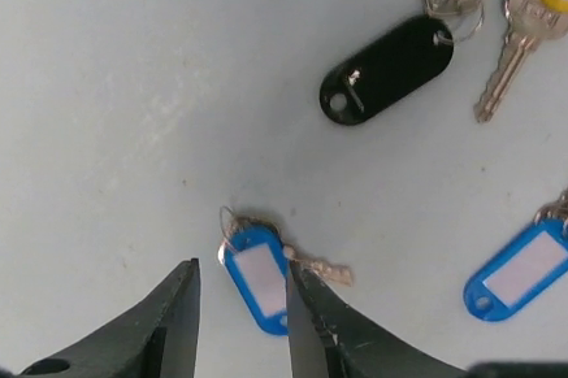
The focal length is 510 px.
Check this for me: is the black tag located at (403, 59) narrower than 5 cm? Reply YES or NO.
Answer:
YES
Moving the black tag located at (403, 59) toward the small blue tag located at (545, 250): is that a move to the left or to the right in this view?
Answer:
right
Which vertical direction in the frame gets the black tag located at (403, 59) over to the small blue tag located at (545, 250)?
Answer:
down
